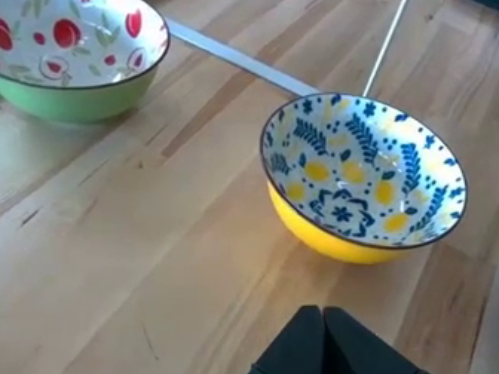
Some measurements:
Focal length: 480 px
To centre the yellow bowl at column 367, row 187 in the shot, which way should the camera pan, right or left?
right
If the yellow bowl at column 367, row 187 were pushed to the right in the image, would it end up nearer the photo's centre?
no
